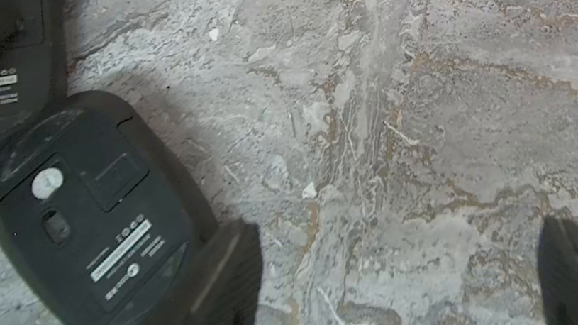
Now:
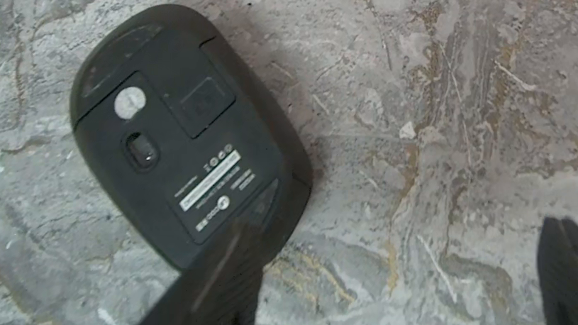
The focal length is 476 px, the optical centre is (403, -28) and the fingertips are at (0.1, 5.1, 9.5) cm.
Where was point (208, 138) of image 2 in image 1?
[121, 210]
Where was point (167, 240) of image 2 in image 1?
[79, 316]
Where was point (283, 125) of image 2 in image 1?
[195, 195]
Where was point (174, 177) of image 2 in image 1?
[87, 250]
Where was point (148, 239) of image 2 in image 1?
[61, 317]
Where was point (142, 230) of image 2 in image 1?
[54, 308]
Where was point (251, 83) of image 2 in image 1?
[166, 158]
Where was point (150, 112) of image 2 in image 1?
[67, 190]
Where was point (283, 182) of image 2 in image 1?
[191, 245]
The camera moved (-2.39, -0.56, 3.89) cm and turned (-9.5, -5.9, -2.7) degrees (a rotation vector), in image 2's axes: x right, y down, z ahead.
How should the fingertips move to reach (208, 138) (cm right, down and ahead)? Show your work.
Same point in image 1: (121, 210)
Lens distortion: small, but non-square pixels can throw off triangulation
Estimated depth ≈ 16.6 cm
Right of the camera ≈ -6.8 cm
Down from the camera ≈ 5.4 cm
Offset = (right, down, depth) - fingertips = (-6.8, 5.4, 16.6) - (0.1, 5.1, 9.5) = (-6.9, 0.3, 7.1) cm
If I closed now, would that point be between the fingertips? no
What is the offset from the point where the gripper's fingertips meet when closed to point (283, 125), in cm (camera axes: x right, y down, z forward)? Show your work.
Same point in image 1: (195, 195)
Lens distortion: small, but non-square pixels can throw off triangulation
Estimated depth ≈ 17.4 cm
Right of the camera ≈ -4.4 cm
Down from the camera ≈ 5.2 cm
Offset = (right, down, depth) - fingertips = (-4.4, 5.2, 17.4) - (0.1, 5.1, 9.5) = (-4.5, 0.1, 7.9) cm
If I closed now, would that point be between the fingertips? no
